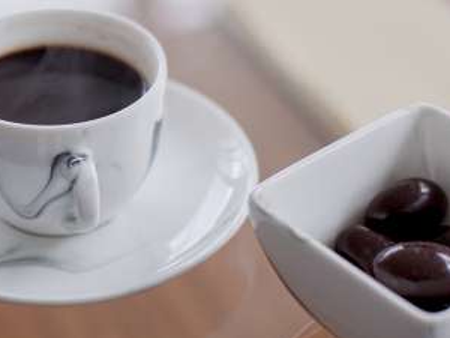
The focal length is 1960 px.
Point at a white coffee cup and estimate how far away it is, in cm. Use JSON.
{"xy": [56, 152], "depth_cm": 59.0}
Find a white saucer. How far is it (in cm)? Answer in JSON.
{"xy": [74, 263], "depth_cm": 60.7}
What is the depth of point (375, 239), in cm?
58.3
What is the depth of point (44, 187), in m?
0.60
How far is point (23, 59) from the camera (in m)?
0.65
